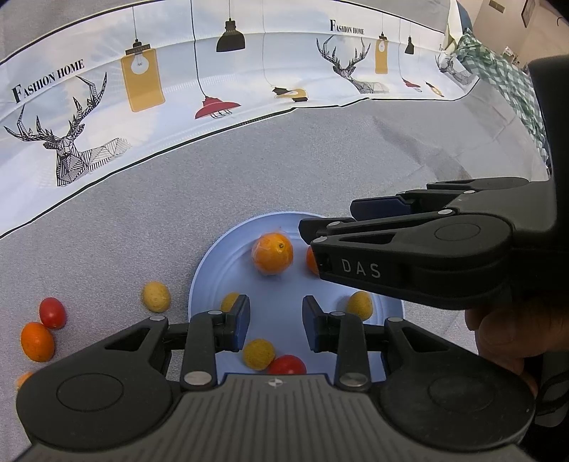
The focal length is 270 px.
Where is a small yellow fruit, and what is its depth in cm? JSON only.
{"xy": [258, 352], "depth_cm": 20.3}
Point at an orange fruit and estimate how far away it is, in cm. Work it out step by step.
Position in the image: (271, 252)
Edges: (269, 233), (276, 274)
Span in the image = sqrt((276 - 269)^2 + (274 - 233)^2) = 42 px
True span ≈ 3.8 cm
Depth = focal length * true span / span in the image = 270 * 3.8 / 42 = 24.4 cm
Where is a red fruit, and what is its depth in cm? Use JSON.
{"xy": [285, 364], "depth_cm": 19.6}
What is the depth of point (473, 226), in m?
0.076
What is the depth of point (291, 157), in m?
0.348
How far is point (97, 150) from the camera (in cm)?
30.7
